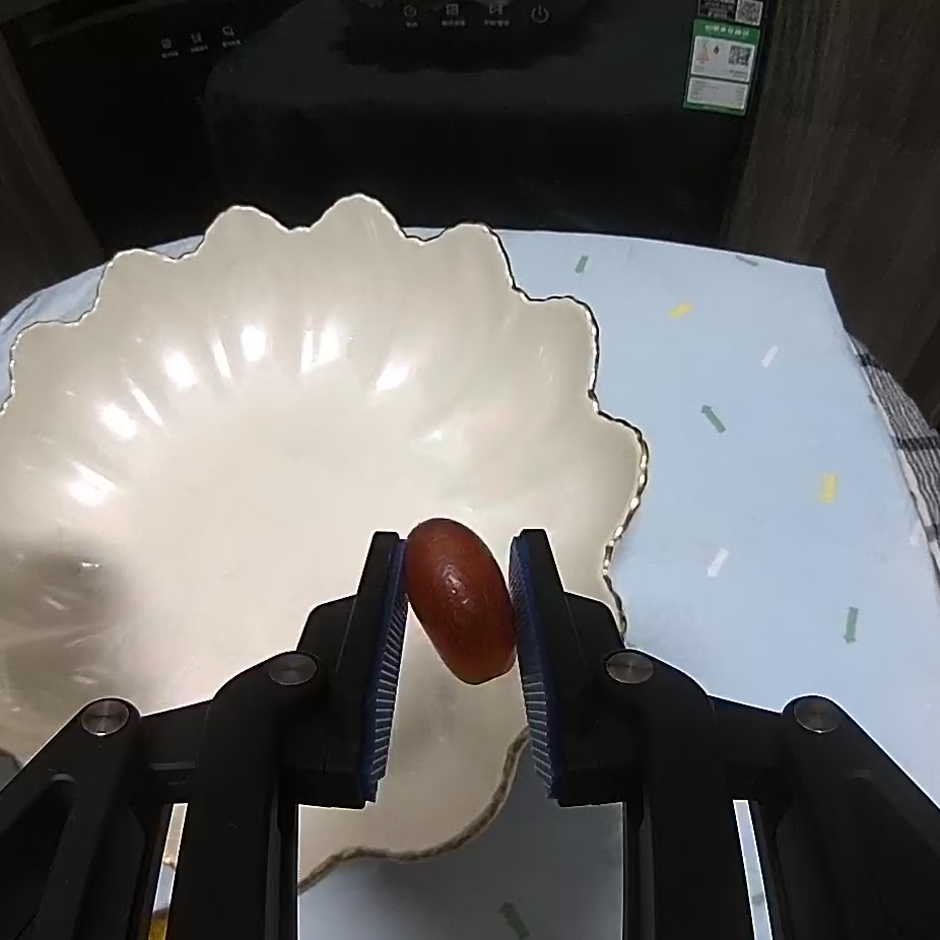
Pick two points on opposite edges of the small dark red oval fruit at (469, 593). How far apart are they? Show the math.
True span ≈ 1.8 cm
Edges: (419, 621), (503, 575)
Span in pixels = √((503 - 419)² + (621 - 575)²) = 96 px
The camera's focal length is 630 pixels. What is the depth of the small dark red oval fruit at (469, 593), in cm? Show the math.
Distance from the camera = focal length × true span / span in pixels = 630 × 1.8 / 96 = 11.8 cm
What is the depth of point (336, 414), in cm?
28.5
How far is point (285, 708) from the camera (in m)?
0.070
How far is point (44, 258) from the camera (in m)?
0.530
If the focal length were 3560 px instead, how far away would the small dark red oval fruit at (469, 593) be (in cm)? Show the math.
Distance from the camera = focal length × true span / span in pixels = 3560 × 1.8 / 96 = 66.8 cm
